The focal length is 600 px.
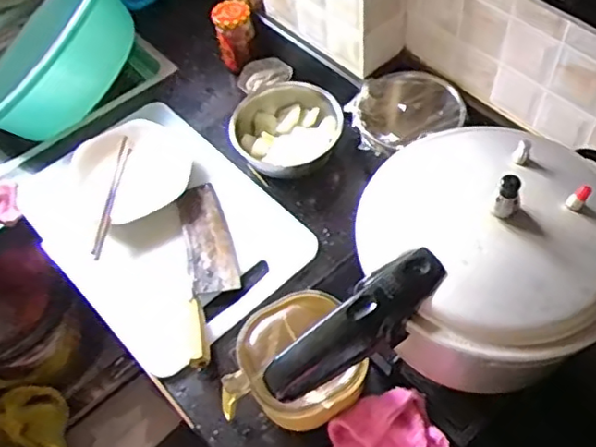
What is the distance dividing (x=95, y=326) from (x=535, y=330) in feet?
3.503

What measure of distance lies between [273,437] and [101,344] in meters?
0.784

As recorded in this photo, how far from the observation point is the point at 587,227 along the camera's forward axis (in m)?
0.554

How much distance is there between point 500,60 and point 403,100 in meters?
0.158

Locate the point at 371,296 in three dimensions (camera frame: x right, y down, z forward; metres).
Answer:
(0.067, 0.066, 0.538)

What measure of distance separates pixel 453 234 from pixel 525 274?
7.5 centimetres

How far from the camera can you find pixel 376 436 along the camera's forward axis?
68.4 cm

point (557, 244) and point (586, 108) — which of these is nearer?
point (557, 244)

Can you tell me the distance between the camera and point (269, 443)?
0.741m

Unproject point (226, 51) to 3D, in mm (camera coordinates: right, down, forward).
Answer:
(-125, -305, 1065)

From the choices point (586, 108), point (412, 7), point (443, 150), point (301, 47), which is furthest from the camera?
point (301, 47)

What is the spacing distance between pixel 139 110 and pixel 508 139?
2.185 ft

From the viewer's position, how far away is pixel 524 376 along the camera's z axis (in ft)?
2.150

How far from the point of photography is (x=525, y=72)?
0.786m

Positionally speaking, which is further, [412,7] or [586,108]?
[412,7]

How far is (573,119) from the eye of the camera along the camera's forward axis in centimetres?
77.3

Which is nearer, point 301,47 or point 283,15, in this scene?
point 283,15

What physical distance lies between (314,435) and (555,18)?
0.572 metres

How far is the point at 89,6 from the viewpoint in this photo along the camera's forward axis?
940 mm

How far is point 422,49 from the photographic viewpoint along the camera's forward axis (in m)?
0.925

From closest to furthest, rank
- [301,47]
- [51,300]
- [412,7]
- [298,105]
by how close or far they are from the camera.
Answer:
[412,7] < [298,105] < [301,47] < [51,300]

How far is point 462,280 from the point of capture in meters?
0.541

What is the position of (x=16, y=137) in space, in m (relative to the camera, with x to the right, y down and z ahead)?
(-0.489, -0.150, 1.054)
